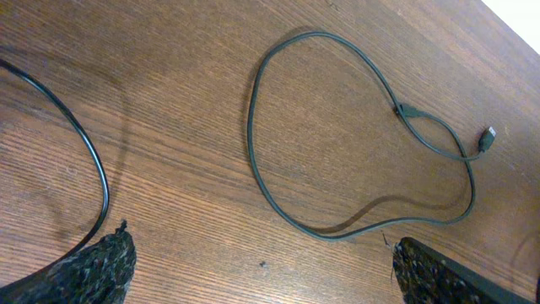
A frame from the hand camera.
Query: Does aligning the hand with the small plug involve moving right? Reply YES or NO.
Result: YES.
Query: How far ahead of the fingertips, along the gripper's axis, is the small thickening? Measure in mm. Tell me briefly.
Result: Around 220 mm forward.
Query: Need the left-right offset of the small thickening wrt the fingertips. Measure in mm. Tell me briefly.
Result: It comes to 142 mm right.
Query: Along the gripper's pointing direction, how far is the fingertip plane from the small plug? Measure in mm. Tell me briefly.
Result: 266 mm in the pointing direction.
